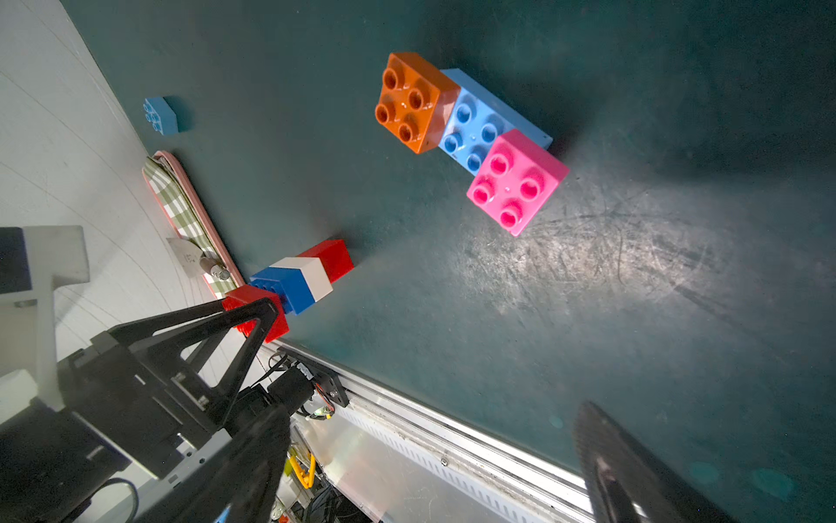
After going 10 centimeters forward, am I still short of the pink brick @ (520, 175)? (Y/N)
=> N
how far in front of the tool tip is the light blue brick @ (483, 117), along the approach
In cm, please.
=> ~9.7 centimeters
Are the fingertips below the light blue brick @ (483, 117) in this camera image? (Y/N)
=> Y
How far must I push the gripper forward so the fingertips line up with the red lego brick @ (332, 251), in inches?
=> ~7.7 inches
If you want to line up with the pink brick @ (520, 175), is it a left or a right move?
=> right
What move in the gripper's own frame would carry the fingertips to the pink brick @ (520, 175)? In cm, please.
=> 4.2 centimeters right, 6.1 centimeters up and 6.6 centimeters forward
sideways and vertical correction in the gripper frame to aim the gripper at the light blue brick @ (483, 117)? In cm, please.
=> 2.9 centimeters right and 8.1 centimeters up
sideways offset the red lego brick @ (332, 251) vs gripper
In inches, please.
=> 3.5 inches left
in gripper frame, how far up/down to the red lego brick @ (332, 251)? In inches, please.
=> 1.4 inches down
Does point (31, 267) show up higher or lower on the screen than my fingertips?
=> higher
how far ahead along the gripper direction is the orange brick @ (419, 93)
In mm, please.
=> ~89 millimeters
